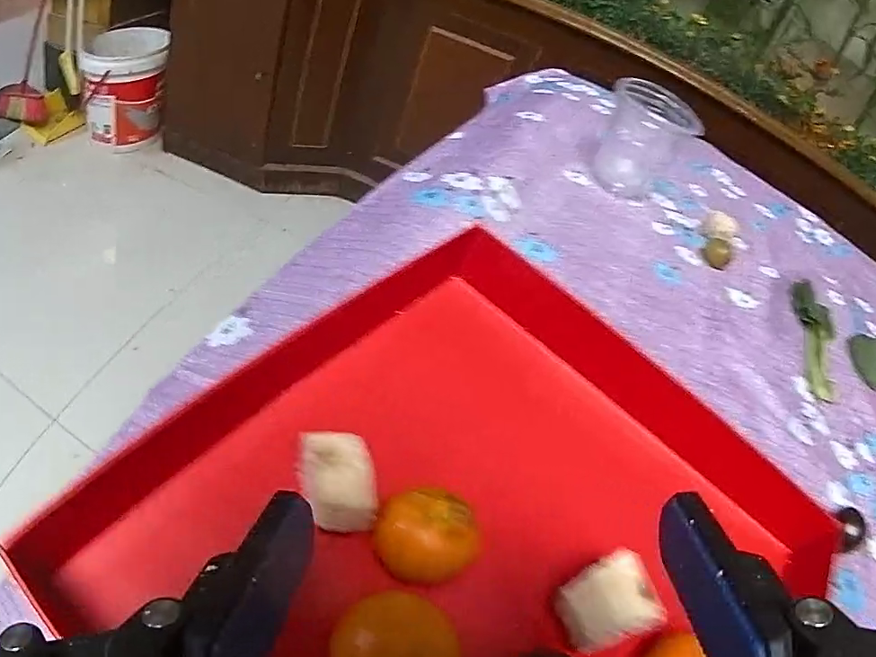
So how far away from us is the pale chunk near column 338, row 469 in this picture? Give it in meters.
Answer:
0.158 m
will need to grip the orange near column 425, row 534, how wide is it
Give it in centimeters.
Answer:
3.3 cm
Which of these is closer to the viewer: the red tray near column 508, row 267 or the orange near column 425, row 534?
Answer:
the orange
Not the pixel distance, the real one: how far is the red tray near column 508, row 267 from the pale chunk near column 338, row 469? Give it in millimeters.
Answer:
136 mm
